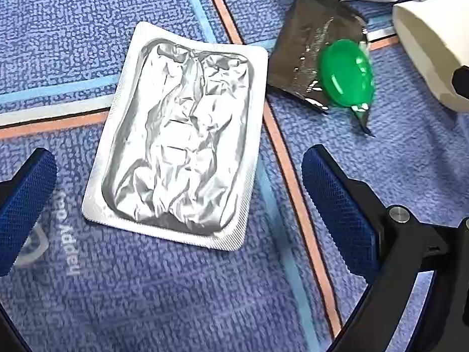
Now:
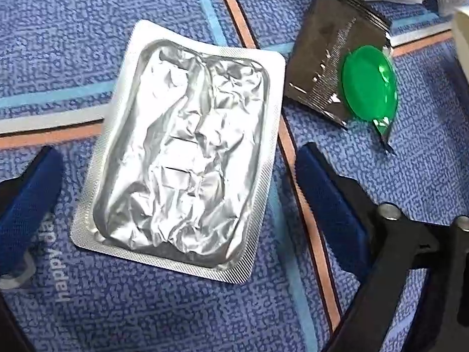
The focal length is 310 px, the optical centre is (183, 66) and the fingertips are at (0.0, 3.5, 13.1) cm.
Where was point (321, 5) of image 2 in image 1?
[301, 6]
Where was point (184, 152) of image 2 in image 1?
[181, 132]
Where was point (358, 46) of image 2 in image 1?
[336, 40]
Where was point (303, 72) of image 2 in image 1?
[285, 64]
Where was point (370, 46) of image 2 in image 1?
[347, 40]
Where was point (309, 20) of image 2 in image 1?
[290, 19]
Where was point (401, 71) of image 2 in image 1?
[378, 63]
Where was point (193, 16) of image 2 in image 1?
[186, 18]
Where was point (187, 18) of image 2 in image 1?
[181, 20]
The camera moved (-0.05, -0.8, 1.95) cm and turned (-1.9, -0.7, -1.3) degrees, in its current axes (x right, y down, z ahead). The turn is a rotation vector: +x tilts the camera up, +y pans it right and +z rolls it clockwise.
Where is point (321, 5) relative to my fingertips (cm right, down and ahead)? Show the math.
Same point in image 1: (301, 6)
Lens distortion: too large to triangulate
Depth ≈ 15.7 cm
Right of the camera ≈ 7.7 cm
Down from the camera ≈ -3.4 cm
From the fingertips = (right, down, depth) − fingertips = (7.7, -3.4, 15.7) − (0.0, 3.5, 13.1) = (7.7, -6.9, 2.6) cm
Would closing now pinch that exact spot? no
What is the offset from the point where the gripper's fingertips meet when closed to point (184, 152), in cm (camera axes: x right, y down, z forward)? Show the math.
Same point in image 1: (181, 132)
Lens distortion: small
Without the rotation = (181, 132) rotated by (1.9, 0.7, 1.3) degrees = (183, 121)
Parallax in y = 121 − 152 = -31 px
Pixels from centre = 121 − 66 = 55 px
Depth = (focal length × move down − pixels from centre × move ahead) / parallax = (310 × (-0.8) − 55 × 1.95) / (-31) = (-248 − 107.25) / (-31) = -355.25 / (-31) = 11.5 cm
Right of the camera = (x − centre x) × depth / focal length = (184 − 183) × 11.5 / 310 = 0.0 cm
Down from the camera = (y − centre y) × depth / focal length = (152 − 66) × 11.5 / 310 = 3.2 cm
From the fingertips = (right, down, depth) − fingertips = (0.0, 3.2, 11.5) − (0.0, 3.5, 13.1) = (0.0, -0.3, -1.6) cm
Would closing now pinch that exact spot? yes
